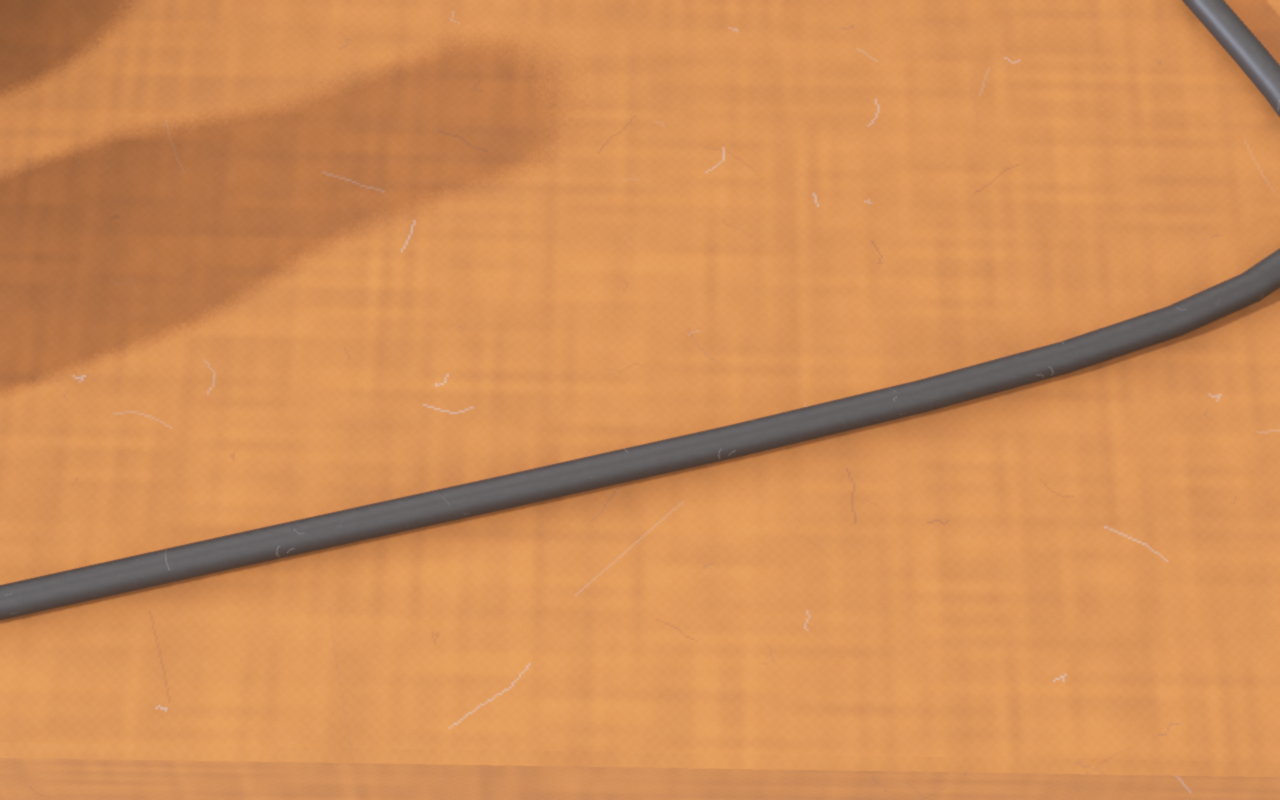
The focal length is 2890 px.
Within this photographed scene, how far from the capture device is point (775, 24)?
57.7 cm

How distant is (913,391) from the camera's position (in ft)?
1.736

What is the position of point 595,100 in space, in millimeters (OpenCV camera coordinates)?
(-9, -59, 567)

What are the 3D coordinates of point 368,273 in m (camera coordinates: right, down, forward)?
(-0.051, -0.024, 0.547)

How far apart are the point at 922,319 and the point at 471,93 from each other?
0.100m

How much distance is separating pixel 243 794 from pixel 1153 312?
18.9 cm

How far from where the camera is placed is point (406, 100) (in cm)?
56.7

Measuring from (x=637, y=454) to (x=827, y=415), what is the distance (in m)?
0.036

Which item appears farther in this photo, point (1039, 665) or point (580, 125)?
point (580, 125)

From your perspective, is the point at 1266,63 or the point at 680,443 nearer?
the point at 680,443

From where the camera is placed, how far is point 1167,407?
53.5 centimetres

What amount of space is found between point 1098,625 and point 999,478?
33 mm

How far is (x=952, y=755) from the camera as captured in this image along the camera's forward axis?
0.501 m

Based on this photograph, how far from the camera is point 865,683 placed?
507mm

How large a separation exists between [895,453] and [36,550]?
0.514 feet

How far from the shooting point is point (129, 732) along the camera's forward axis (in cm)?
50.0

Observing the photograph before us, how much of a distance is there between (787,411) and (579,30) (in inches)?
3.85

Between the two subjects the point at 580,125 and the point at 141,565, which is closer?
the point at 141,565

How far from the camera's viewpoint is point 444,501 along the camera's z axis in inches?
20.33

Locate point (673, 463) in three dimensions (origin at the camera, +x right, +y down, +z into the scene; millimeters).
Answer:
(6, 12, 523)

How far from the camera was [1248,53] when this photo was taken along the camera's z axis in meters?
0.568
